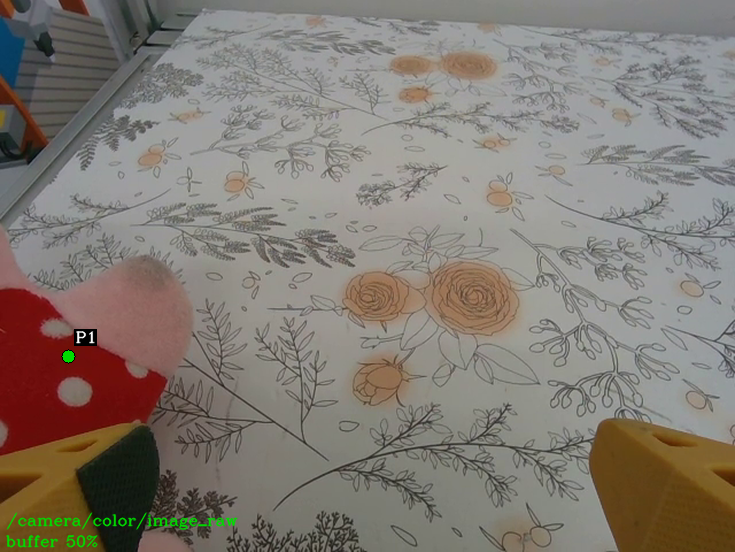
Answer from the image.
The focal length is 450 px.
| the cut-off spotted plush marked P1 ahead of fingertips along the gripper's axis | 2.9 centimetres |
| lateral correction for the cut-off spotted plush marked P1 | 8.1 centimetres left |
